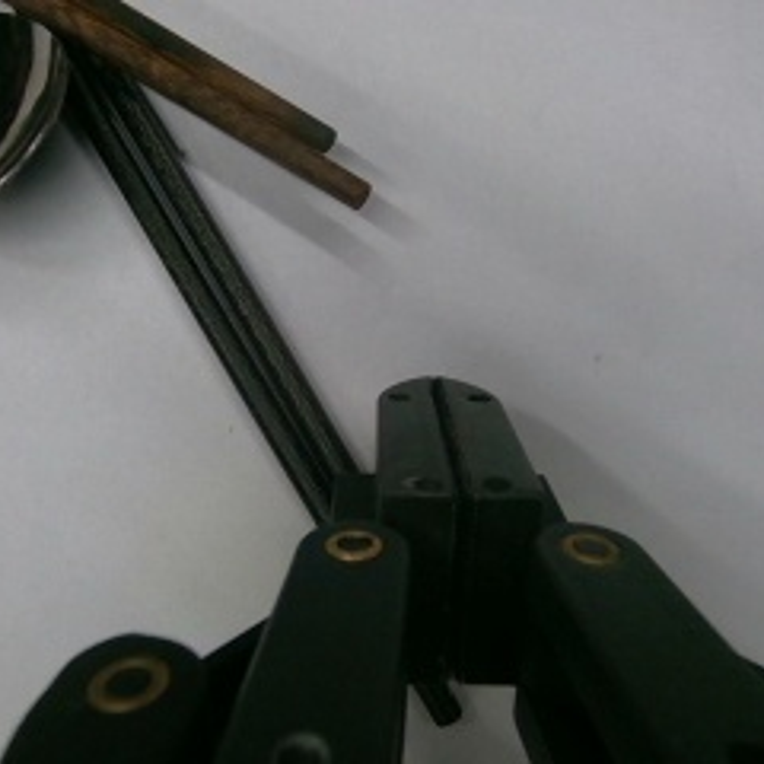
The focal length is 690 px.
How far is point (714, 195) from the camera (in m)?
0.121
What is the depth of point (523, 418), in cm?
11.2
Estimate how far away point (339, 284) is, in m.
0.118
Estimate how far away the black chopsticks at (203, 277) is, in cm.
12.0
